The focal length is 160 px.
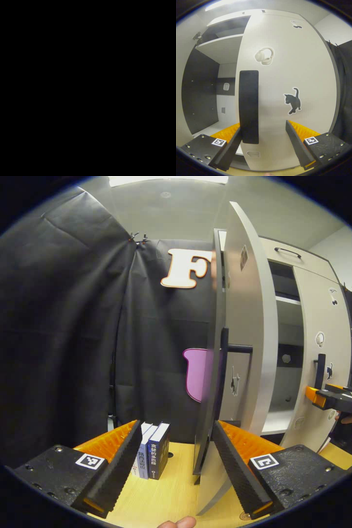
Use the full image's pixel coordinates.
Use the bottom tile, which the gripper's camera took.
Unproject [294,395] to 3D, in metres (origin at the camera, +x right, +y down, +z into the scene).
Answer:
(0.572, 0.238, 0.567)

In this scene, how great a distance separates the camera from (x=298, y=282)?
315 millimetres

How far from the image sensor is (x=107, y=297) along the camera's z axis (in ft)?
1.933

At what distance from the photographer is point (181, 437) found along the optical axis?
71.8 centimetres

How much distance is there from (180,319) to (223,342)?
0.587 metres

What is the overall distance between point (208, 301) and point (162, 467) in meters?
0.829

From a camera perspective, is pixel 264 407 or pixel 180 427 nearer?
pixel 264 407

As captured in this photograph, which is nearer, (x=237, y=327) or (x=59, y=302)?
(x=237, y=327)

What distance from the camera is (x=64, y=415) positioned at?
1.421 ft

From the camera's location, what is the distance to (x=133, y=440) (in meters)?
0.105

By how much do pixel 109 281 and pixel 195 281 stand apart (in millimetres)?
411

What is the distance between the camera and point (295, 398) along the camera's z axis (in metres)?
0.566

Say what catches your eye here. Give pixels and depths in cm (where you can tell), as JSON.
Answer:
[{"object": "light grey cabinet", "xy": [291, 322], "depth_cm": 55.8}, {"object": "pale wooden table", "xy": [170, 498]}, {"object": "white shelf", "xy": [274, 425], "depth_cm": 37.1}]

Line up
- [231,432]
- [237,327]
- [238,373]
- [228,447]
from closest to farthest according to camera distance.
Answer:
[228,447]
[231,432]
[238,373]
[237,327]

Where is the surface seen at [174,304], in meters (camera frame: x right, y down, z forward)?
(-0.009, -0.260, 0.718)

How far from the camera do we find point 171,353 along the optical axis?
2.373 feet

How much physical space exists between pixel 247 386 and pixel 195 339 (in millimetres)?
568

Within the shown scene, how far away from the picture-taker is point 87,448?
7.4 cm
